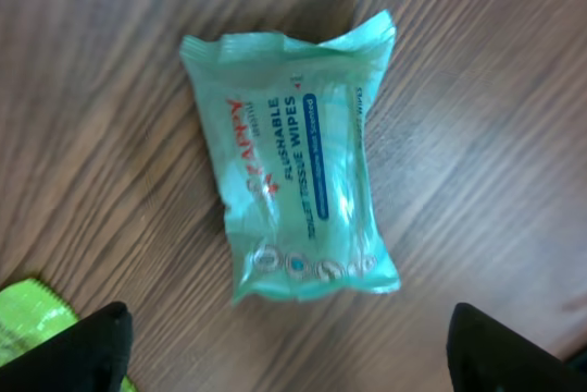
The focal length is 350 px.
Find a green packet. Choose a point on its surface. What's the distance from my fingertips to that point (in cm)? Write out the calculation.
Where the fingertips would meet: at (281, 321), depth ≈ 9.5 cm
Green packet: at (287, 88), depth ≈ 12.6 cm
Forward = object depth − fingertip depth = 12.6 − 9.5 = 3.1 cm
Right of the fingertips ≈ 0.2 cm
Down from the fingertips ≈ -7.2 cm
Straight-line distance = √(forward² + right² + down²) = √(3.1² + 0.2² + (-7.2)²) = 7.8 cm
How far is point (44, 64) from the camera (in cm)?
14.6
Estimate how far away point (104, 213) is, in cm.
18.0
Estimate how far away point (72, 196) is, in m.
0.175
